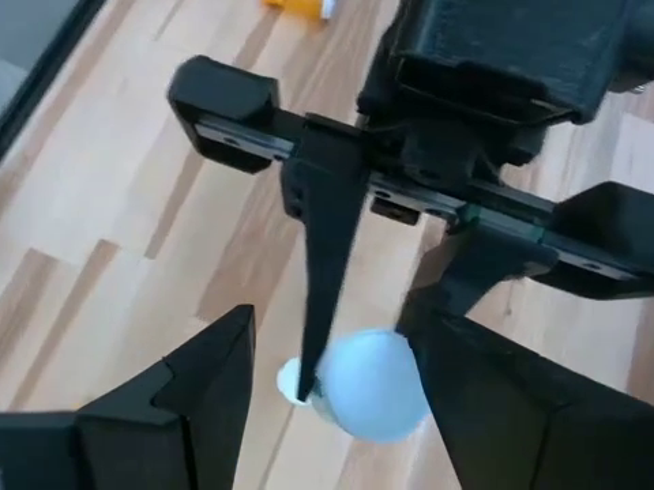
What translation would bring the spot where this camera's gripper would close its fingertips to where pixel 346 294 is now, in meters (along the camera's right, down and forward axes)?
(0.011, 0.018, 0.218)

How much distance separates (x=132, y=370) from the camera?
0.963 ft

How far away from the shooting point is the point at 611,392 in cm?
6.6

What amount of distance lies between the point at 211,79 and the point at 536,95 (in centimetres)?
9.8

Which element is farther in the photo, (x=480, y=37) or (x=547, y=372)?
(x=480, y=37)

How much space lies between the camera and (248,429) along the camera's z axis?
294 mm

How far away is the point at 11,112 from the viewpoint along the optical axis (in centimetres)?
32.6

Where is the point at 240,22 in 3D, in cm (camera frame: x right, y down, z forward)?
(-7.5, -19.3, 37.8)

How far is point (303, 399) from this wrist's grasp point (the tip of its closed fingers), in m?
0.058

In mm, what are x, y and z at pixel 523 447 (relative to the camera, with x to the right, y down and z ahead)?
(28, 29, 65)

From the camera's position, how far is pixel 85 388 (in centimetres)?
28.6

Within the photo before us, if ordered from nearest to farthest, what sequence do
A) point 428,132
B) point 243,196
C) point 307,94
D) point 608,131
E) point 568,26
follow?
point 568,26 → point 428,132 → point 243,196 → point 307,94 → point 608,131

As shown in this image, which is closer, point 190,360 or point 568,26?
point 190,360

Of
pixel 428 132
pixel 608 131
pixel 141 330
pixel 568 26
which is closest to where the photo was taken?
pixel 568 26

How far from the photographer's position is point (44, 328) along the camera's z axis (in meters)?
0.292

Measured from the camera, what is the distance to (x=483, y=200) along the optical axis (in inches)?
6.17

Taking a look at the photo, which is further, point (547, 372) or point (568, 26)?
point (568, 26)

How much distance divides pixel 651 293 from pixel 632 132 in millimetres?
299

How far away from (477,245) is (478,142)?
0.109ft

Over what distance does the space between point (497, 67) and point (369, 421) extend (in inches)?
3.41

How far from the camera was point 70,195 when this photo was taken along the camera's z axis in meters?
0.319

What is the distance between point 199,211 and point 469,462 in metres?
0.284

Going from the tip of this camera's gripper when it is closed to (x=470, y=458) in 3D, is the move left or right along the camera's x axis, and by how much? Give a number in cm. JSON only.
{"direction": "right", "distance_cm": 2.3}

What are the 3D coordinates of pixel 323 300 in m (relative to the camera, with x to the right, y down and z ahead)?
(-0.001, 0.019, 0.151)

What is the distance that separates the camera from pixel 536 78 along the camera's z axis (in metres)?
0.099

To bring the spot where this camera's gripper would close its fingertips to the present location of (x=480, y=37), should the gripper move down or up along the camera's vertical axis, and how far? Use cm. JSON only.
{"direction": "up", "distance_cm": 6.5}

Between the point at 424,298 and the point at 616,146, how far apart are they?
33.2cm
